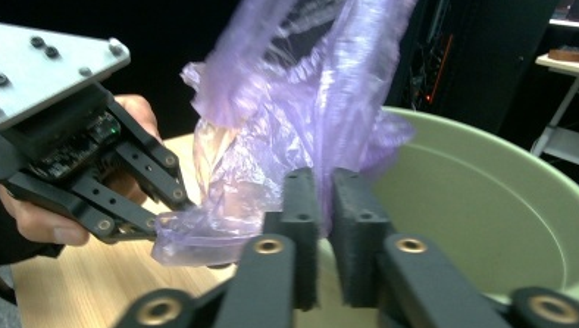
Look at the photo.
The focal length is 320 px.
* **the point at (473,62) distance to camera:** 66.6 inches.
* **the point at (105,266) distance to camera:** 14.0 inches.
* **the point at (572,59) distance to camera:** 49.2 inches.
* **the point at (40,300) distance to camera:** 12.5 inches.
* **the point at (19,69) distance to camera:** 5.2 inches.
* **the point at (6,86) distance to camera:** 5.1 inches.
